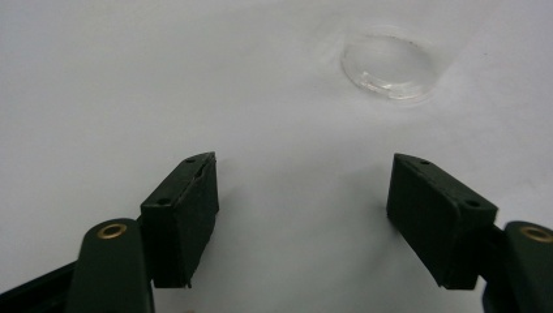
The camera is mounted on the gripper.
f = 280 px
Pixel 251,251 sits 102 millimeters from the camera.
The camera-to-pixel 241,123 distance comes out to 131 millimeters.
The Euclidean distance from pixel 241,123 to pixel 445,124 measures 94 millimeters.
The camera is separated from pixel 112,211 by 110 millimeters.
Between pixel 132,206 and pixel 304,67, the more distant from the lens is pixel 304,67.
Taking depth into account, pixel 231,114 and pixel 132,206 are 58 millimeters apart.
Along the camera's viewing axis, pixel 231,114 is 134 millimeters out.
